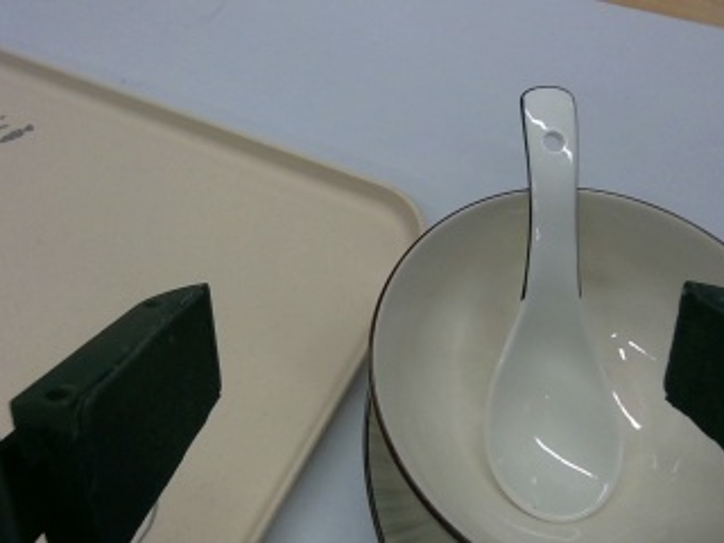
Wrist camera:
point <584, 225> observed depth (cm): 15.3
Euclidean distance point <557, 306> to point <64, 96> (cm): 31.1
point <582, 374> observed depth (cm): 15.4
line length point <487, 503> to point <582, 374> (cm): 5.1
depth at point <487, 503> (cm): 14.3
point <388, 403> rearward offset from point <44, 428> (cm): 6.3
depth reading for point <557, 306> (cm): 15.4
